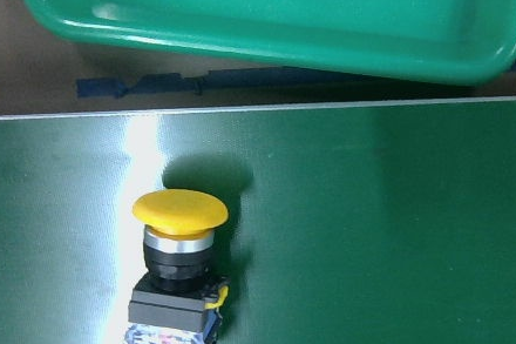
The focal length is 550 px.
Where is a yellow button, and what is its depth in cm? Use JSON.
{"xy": [180, 213], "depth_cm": 22.7}
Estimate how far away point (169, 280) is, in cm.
23.3
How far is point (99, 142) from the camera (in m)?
0.242
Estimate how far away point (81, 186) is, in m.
0.247
